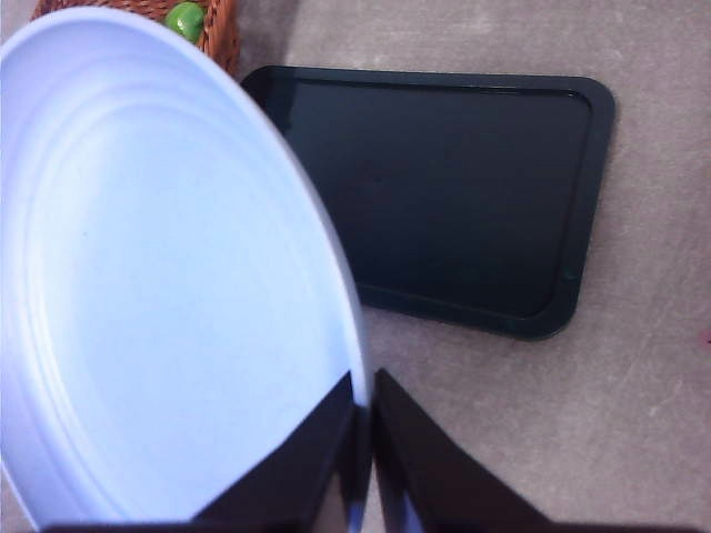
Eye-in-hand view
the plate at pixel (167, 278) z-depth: 17.5 centimetres.
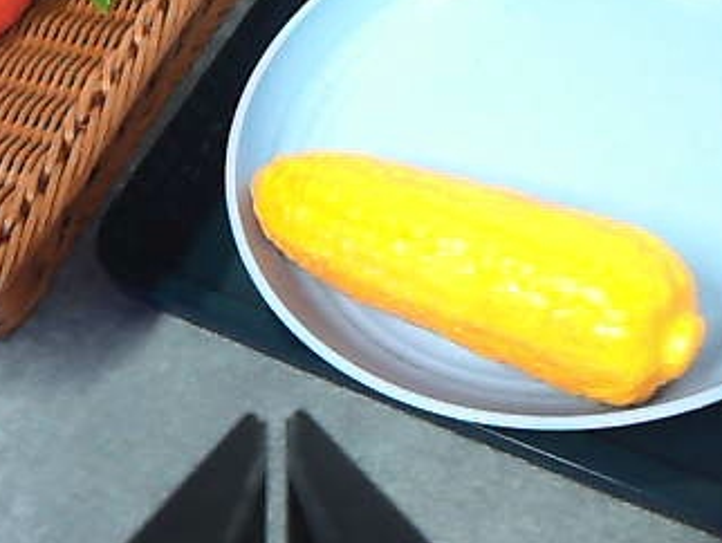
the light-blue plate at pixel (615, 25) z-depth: 34.4 centimetres.
